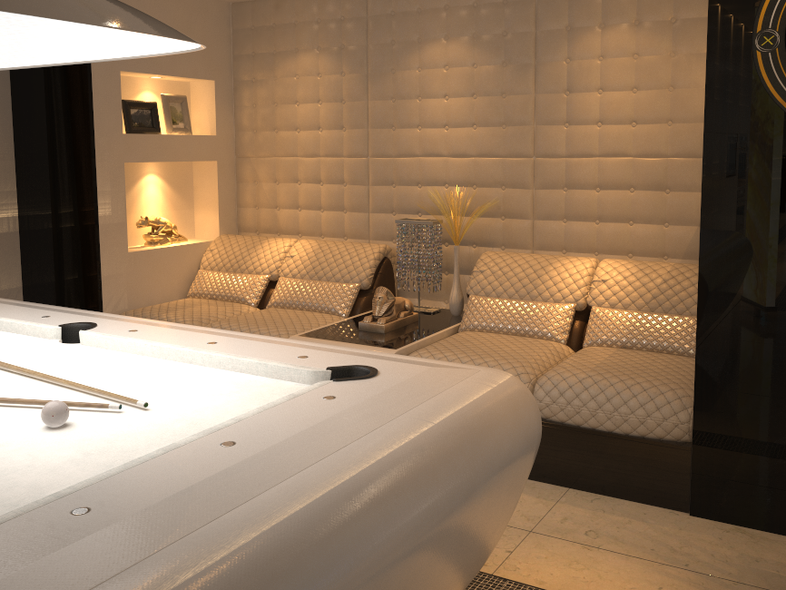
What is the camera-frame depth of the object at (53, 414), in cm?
173.0
